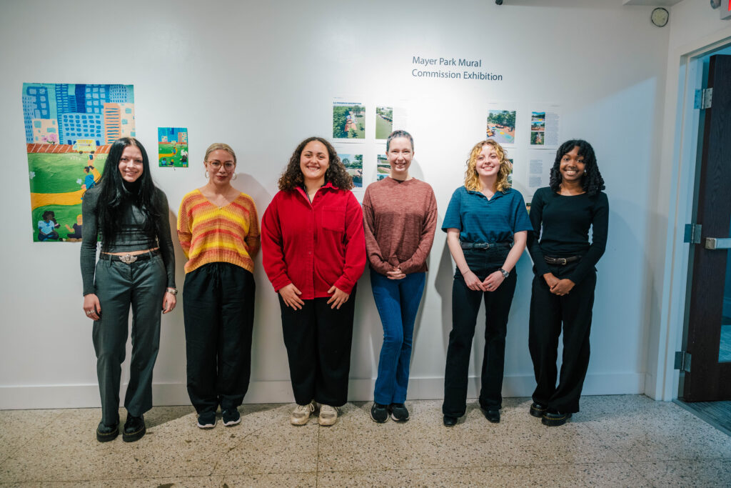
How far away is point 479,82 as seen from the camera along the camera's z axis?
8.91 ft

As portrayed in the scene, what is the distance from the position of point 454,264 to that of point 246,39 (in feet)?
6.74

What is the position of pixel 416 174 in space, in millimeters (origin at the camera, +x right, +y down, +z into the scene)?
(353, -478, 2725)

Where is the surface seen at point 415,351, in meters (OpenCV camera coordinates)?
(0.36, 0.78, 2.85)

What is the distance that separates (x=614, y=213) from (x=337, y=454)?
8.20 ft

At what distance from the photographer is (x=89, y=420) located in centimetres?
254

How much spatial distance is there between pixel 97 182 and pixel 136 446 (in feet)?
5.45

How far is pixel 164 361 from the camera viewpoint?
2727 mm

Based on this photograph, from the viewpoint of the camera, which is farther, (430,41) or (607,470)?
(430,41)

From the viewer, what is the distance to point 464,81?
2705mm

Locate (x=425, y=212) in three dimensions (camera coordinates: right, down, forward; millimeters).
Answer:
(379, -197, 2477)

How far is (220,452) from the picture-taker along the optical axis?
87.2 inches

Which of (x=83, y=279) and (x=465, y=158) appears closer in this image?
(x=83, y=279)

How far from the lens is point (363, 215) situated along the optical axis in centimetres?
246

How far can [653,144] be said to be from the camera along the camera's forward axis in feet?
9.34

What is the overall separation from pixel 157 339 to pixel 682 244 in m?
3.57

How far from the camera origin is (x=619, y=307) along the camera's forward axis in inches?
116

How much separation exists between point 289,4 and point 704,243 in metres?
3.26

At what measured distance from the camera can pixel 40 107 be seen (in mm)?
2529

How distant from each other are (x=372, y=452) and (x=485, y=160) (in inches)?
72.4

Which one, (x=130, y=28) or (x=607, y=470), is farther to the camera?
(x=130, y=28)
